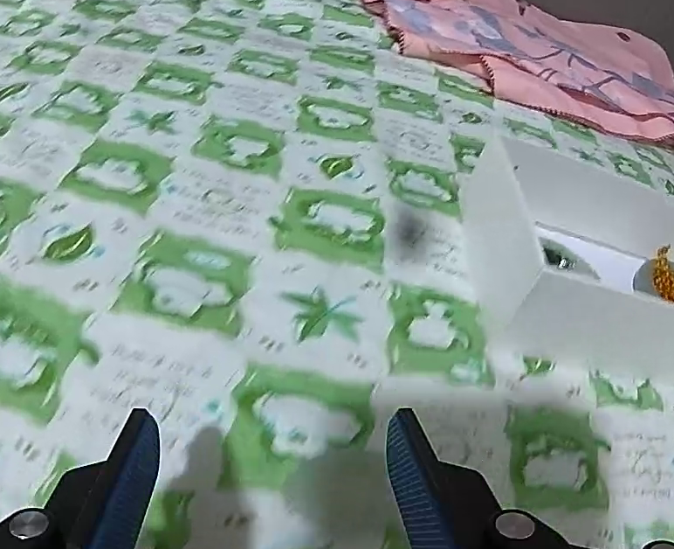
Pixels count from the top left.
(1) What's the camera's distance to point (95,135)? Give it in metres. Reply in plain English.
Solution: The camera is separated from point (95,135) by 0.232 metres.
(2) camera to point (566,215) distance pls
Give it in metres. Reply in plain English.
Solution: Seen from the camera, point (566,215) lies at a depth of 0.266 metres.
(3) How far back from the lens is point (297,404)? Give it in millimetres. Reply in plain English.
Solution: Along the camera's viewing axis, point (297,404) is 163 millimetres out.
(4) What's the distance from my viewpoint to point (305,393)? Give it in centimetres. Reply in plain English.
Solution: Seen from the camera, point (305,393) lies at a depth of 16.6 centimetres.
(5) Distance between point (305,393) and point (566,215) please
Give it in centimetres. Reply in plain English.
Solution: Taking depth into account, point (305,393) and point (566,215) are 17.9 centimetres apart.
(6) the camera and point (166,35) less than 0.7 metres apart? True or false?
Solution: true
